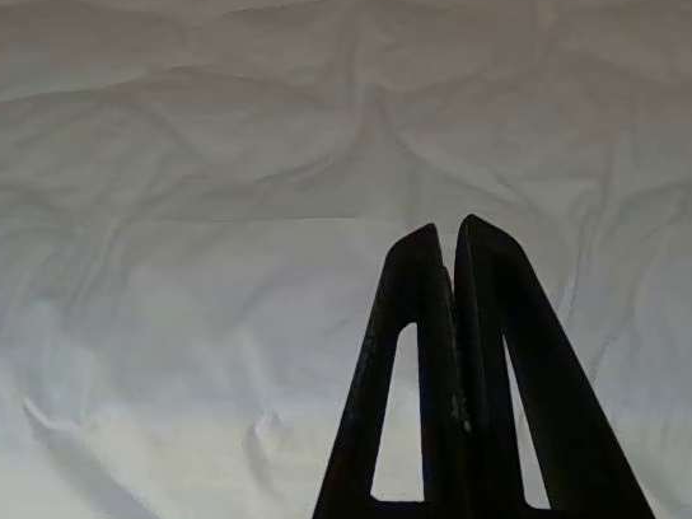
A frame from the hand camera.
Operator: Find the depth of the point at (634,50). [centimeters]
Robot: about 66.0 centimetres
Operator: Please compare the point at (164,145) and the point at (659,283) and say which is nearer to the camera.
Robot: the point at (659,283)
Operator: Report the depth value at the point at (69,192). [centimeters]
Robot: about 54.9 centimetres
Operator: the camera and the point at (135,489) more than 70 centimetres apart? Answer yes or no.
Robot: no
Operator: The point at (12,248) is how far from the camera? [centimeters]
Robot: about 51.2 centimetres
